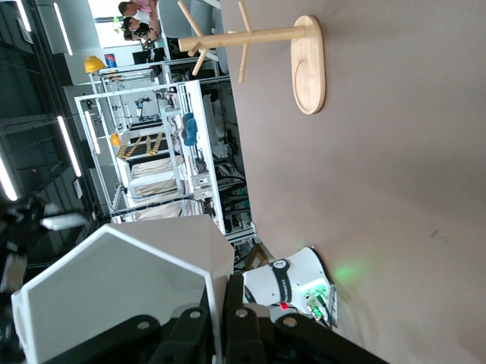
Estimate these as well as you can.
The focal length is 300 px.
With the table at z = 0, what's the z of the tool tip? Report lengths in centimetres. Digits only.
36.5
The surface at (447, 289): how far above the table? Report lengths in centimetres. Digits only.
0.0
